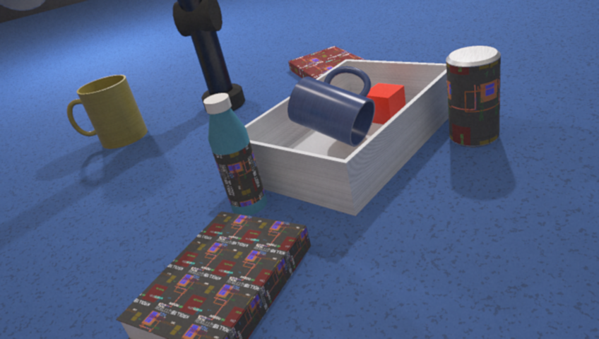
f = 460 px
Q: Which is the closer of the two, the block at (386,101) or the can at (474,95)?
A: the can
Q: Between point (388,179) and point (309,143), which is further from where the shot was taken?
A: point (309,143)
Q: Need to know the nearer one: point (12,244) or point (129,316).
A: point (129,316)
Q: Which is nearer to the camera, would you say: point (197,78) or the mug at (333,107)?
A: the mug at (333,107)
